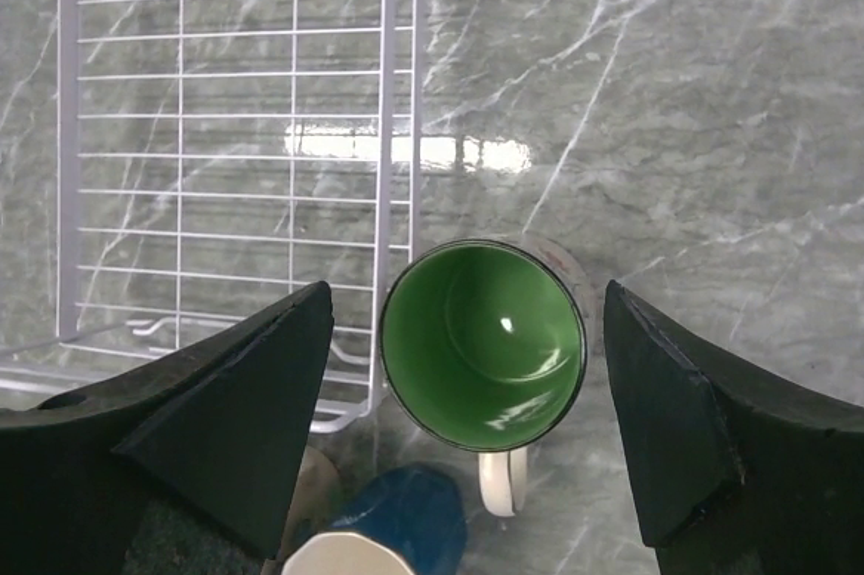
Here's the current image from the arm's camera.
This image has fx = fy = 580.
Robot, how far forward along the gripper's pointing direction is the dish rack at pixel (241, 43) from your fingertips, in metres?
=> 0.293
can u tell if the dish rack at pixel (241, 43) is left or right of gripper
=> left
